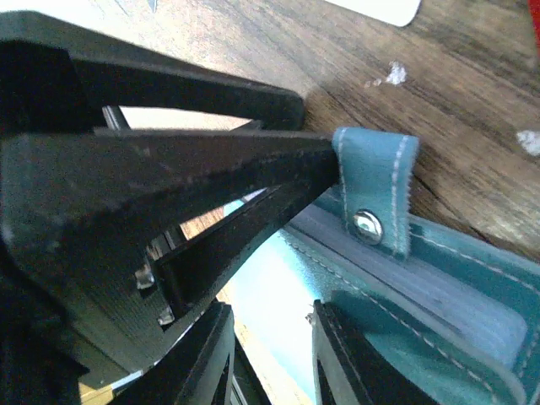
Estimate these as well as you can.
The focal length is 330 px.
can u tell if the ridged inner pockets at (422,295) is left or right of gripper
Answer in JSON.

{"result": "right"}

